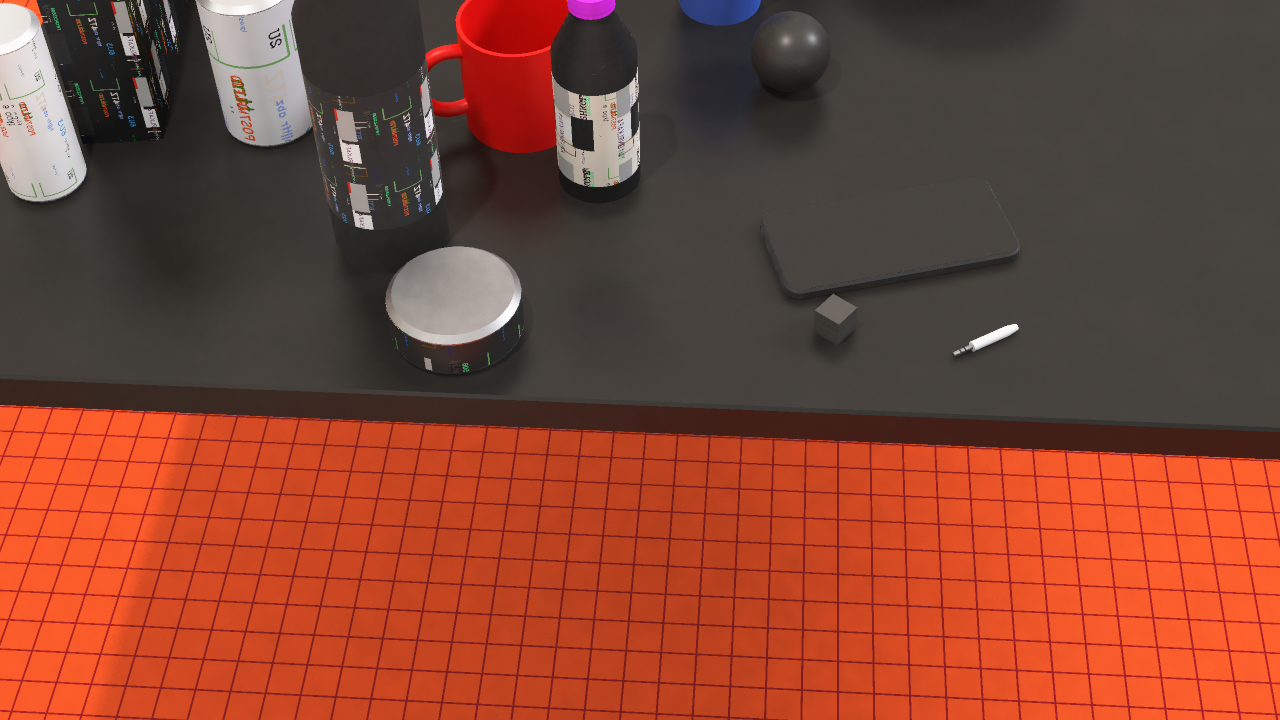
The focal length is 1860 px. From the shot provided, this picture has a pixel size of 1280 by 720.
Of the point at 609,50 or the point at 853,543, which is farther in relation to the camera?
the point at 853,543

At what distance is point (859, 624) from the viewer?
71.38 inches

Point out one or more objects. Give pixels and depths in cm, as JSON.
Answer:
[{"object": "bottle", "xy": [596, 103], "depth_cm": 119.4}, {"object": "mug", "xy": [505, 82], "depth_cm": 124.9}]

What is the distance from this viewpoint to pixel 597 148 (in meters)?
1.223

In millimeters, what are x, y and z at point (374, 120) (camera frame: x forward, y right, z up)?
(1122, -160, 145)

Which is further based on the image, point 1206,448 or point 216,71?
point 216,71

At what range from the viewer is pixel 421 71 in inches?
44.35

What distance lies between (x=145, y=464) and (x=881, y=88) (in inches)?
38.93

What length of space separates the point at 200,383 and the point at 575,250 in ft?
0.844

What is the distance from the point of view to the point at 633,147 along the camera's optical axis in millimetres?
1240

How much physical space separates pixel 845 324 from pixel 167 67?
0.535 m

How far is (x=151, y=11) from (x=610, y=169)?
347 millimetres

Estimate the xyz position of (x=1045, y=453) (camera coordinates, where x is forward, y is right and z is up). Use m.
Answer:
(1.951, 0.426, -0.098)

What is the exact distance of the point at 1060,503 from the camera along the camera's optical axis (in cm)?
190.7

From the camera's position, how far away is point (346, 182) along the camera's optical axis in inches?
45.80

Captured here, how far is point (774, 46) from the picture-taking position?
1.294 meters

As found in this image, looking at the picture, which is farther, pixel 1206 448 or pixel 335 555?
pixel 335 555

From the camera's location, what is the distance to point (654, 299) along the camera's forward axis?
3.931 feet
